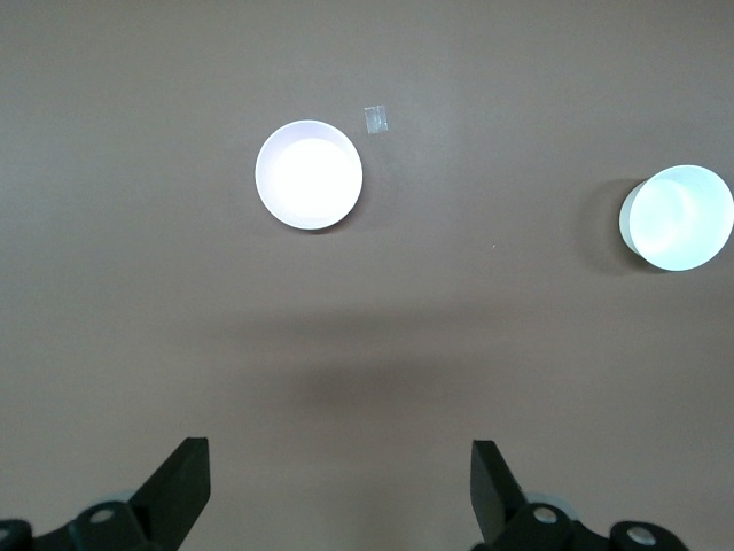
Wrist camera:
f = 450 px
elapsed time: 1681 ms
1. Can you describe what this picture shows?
A plain grey-brown surface seen from above, with a round white dish, a pale bluish-green round container, a small piece of clear tape, and two black gripper fingers at the bottom edge.
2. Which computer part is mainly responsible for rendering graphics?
The graphics card (GPU)
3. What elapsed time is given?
1681 ms
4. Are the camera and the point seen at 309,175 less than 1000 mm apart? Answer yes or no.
yes
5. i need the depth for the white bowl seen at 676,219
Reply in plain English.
It's about 533 mm away.
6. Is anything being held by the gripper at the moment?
No, its fingers are open with nothing between them.
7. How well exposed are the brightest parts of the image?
They are overexposed, with the insides of the pale containers washed out.
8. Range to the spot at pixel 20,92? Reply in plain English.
I'd say 513 mm.
